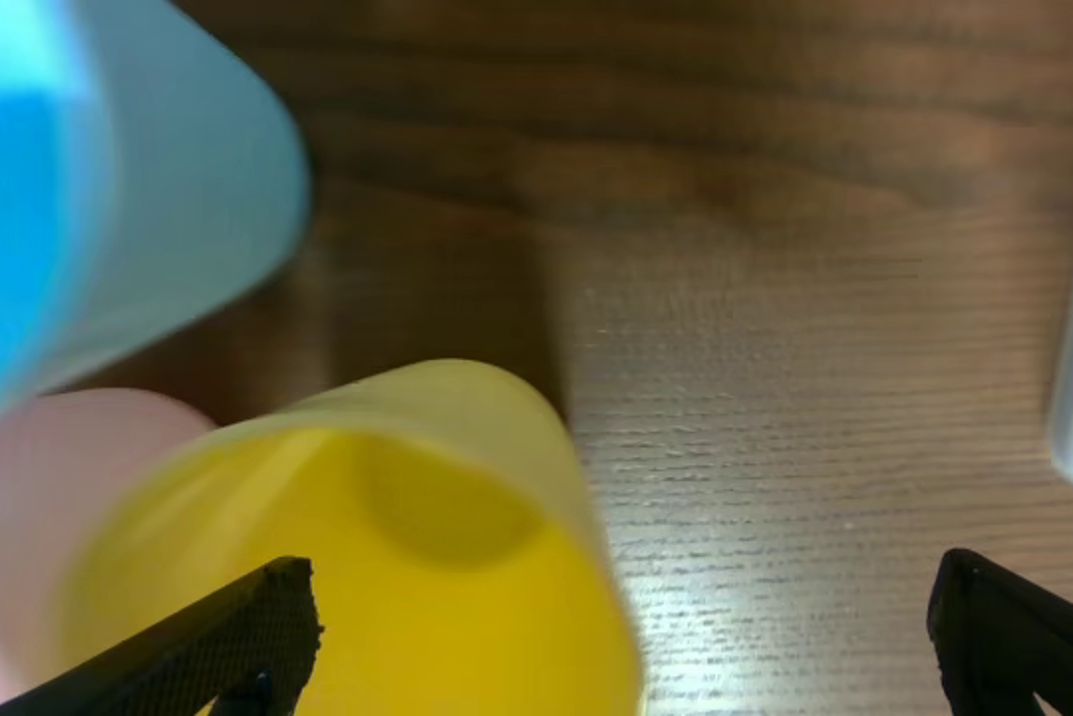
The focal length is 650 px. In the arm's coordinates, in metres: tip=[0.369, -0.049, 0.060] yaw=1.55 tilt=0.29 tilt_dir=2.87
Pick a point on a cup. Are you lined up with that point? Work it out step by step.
Cup: at (404, 480)
Spot straight below the gripper: (603, 587)
Error right in the image ≈ -0.045 m
Error up in the image ≈ -0.009 m (measured parallel to the ground, though from here the point appears above the landing spot)
Image right, in the arm's axes = (cos(yaw), sin(yaw)) = (cos(1.55), sin(1.55)) = (0.021, 1.000)
Image up, in the arm's axes = (-sin(yaw), cos(yaw)) = (-1.000, 0.021)
Move = error right × image right + error up × image up = -0.045 × (0.021, 1.000) + (-0.009) × (-1.000, 0.021) = (0.008, -0.045) m
Target = tip + move = (0.369, -0.049) + (0.008, -0.045) = (0.377, -0.094) m
Distance to move = √(0.008² + (-0.045)²) = 0.046 m
Lined up (within 0.02 m)? 0.046 ≥ 0.02, so no
